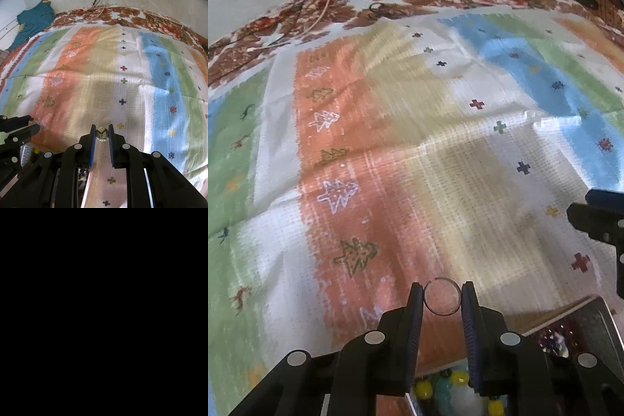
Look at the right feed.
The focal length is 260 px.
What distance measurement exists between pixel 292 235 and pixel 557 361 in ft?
0.810

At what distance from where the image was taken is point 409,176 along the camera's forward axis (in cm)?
26.5

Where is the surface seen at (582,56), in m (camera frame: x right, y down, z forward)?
(0.345, -0.342, 0.393)

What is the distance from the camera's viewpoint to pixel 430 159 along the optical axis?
0.886ft

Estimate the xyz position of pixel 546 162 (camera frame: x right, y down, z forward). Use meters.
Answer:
(0.143, -0.053, 0.254)

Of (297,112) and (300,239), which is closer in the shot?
(300,239)

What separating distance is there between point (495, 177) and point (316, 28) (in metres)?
0.596

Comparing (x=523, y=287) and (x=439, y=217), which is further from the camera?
(x=439, y=217)

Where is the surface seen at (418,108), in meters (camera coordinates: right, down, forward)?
(0.000, -0.127, 0.309)

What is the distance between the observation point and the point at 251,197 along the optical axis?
265mm

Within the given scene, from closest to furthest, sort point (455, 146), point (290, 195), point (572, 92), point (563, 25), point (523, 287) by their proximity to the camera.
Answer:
point (523, 287) < point (290, 195) < point (455, 146) < point (572, 92) < point (563, 25)

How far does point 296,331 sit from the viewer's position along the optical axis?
19.0cm

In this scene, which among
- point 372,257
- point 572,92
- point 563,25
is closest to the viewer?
point 372,257

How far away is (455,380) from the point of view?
16.0 cm

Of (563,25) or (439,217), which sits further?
(563,25)

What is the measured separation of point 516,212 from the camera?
23.5cm

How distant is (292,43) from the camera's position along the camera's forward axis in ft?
1.553

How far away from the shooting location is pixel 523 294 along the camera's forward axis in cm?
19.9

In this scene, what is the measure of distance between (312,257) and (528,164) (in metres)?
0.245

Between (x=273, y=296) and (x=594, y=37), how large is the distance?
88.1 cm

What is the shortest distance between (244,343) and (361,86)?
36.1 cm

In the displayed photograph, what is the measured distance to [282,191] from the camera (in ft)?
0.850

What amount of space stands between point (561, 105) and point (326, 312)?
14.85 inches
